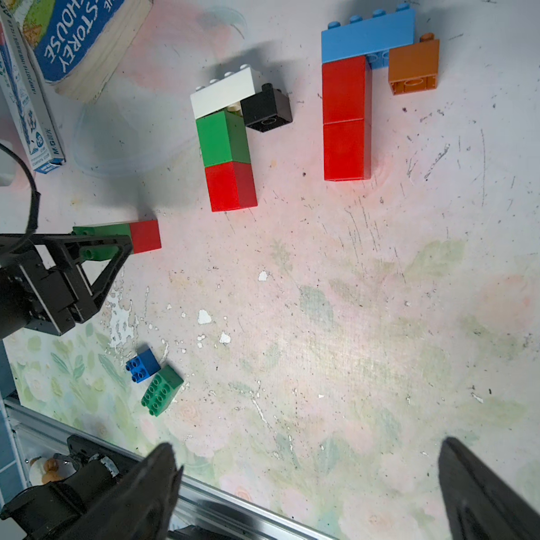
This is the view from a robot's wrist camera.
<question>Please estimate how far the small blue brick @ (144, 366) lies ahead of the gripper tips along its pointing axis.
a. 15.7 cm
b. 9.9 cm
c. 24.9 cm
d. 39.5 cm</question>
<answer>c. 24.9 cm</answer>
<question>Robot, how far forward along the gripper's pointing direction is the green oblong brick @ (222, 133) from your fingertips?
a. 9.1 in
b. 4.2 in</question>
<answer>a. 9.1 in</answer>
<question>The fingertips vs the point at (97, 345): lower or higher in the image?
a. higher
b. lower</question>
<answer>b. lower</answer>
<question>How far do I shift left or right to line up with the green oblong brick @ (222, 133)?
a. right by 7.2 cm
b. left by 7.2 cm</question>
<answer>b. left by 7.2 cm</answer>
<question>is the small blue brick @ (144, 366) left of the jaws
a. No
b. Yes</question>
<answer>b. Yes</answer>
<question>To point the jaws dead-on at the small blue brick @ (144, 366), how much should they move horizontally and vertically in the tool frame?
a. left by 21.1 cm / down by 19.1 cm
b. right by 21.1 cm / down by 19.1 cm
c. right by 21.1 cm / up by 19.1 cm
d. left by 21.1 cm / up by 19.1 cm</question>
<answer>a. left by 21.1 cm / down by 19.1 cm</answer>
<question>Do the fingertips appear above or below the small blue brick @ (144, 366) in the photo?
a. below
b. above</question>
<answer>a. below</answer>
